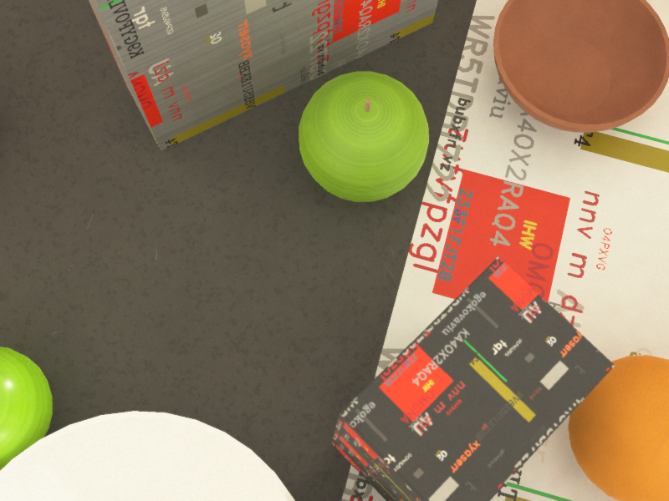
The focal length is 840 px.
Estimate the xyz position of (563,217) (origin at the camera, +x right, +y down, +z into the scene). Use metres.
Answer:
(0.139, -0.020, 0.511)

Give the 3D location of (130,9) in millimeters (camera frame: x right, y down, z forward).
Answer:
(-93, -110, 380)

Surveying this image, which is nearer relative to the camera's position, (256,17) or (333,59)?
(256,17)

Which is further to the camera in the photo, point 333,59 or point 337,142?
point 333,59

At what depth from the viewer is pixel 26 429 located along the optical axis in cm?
42.3

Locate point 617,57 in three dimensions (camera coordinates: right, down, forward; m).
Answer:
(0.181, -0.124, 0.535)

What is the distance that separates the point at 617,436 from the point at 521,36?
0.26 metres

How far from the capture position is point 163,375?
478mm

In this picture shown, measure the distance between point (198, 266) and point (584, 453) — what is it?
0.783 ft

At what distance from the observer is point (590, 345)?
0.33 m

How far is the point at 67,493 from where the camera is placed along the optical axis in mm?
443

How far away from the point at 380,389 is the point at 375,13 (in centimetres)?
26.6

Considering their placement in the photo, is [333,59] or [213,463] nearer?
[213,463]

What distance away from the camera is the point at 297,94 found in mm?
532

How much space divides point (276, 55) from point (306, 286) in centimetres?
13.6

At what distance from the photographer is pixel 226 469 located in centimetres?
43.9

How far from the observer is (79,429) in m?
0.43

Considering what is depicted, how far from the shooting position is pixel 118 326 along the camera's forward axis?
19.12 inches

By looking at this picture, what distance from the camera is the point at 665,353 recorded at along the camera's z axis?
0.49 metres

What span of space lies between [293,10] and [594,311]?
0.803ft

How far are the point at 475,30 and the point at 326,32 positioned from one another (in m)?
0.11
